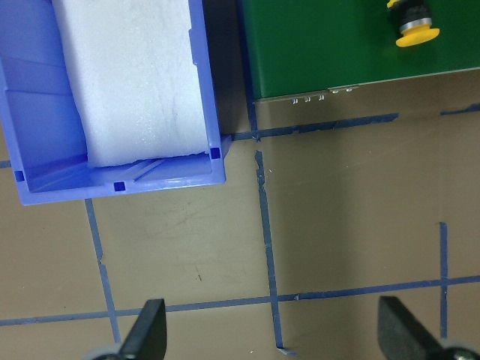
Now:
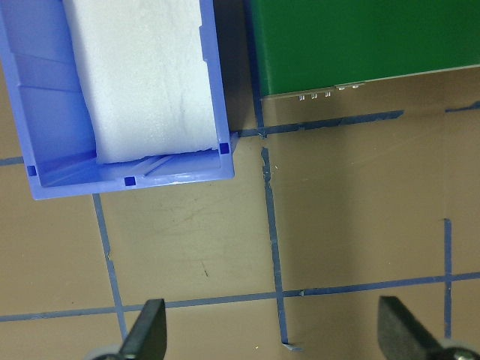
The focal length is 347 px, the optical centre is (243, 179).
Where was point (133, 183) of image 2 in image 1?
[123, 188]
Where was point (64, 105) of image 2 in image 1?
[54, 108]
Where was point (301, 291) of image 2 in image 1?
[296, 295]
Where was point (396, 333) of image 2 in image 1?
on the gripper
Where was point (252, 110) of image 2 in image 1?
[245, 114]
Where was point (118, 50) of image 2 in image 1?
[108, 53]
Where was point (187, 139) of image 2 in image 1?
[179, 142]
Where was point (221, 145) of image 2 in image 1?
[212, 149]
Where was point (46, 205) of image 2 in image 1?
[38, 209]
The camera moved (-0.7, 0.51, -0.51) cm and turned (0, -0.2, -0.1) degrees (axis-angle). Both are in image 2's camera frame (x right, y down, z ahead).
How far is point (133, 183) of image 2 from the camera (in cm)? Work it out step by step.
Same point in image 1: (123, 188)
Lens distortion: small
Corrected for the turn = (123, 188) rotated by (0, 0.2, 0.1) degrees = (124, 188)
Disparity in x = 124 − 133 = -9 px, too small to triangulate
Depth ≈ 33.5 cm
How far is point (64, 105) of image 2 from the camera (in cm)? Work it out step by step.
Same point in image 1: (54, 108)
Lens distortion: small
Corrected for the turn = (54, 108) rotated by (0, 0.2, 0.1) degrees = (56, 108)
Disparity in x = 56 − 64 = -8 px, too small to triangulate
Depth ≈ 39.2 cm
